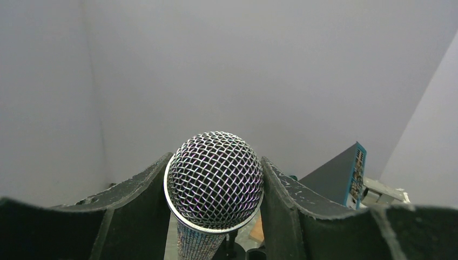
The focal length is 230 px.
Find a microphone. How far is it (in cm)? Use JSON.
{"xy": [214, 183], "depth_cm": 10.4}
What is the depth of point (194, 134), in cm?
84.9
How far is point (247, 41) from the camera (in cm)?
72.7
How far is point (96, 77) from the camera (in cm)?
70.7
